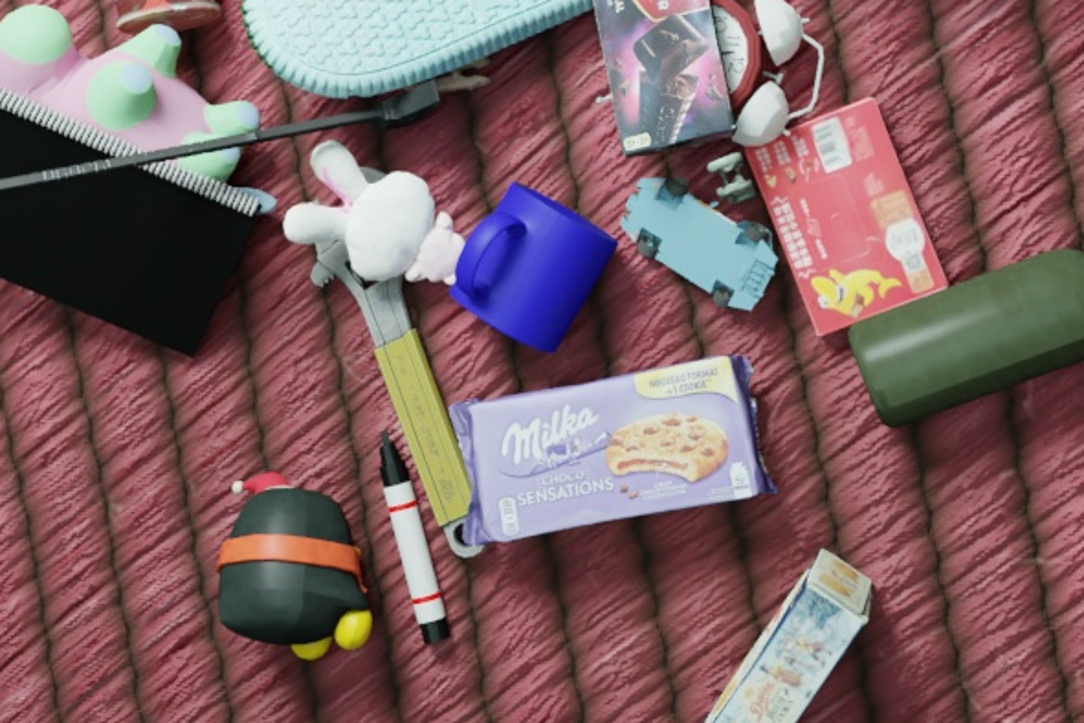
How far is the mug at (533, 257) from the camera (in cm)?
108.1
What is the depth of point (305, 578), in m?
1.08
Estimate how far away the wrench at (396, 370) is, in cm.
114.2
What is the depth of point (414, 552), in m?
1.13
